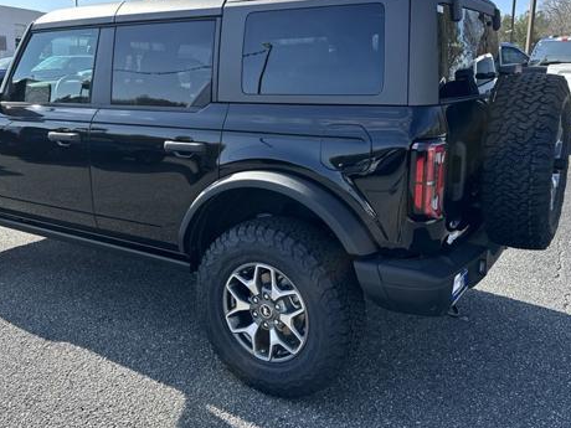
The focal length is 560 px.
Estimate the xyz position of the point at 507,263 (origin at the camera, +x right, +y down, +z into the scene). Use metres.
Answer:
(1.82, 0.40, 4.82)

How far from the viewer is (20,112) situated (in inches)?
146

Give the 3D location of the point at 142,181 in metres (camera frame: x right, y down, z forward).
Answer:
(-0.82, -0.18, 3.18)

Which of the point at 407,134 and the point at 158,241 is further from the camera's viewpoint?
the point at 158,241

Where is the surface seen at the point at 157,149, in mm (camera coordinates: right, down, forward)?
(-712, -358, 3076)

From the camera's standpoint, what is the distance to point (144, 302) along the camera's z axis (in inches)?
153

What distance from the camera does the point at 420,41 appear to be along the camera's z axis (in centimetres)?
247

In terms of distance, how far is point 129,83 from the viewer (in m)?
3.28

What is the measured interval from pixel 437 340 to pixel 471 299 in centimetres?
73

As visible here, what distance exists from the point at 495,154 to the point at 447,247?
20.5 inches

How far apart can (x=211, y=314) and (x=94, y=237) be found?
3.59ft

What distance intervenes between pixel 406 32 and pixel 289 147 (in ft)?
2.38

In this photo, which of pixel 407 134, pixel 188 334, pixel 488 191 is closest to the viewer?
pixel 407 134

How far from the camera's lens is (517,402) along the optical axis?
289 centimetres

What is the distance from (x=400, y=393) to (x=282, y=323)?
701mm

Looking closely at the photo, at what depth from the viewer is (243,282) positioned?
2891mm

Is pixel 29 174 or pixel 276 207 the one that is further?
pixel 29 174

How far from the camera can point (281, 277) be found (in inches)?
110

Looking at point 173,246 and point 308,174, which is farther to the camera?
point 173,246

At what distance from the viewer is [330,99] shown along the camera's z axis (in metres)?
2.64

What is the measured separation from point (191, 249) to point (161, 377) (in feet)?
2.28

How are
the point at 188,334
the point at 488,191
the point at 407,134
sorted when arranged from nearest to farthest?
the point at 407,134, the point at 488,191, the point at 188,334

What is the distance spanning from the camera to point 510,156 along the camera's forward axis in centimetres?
278
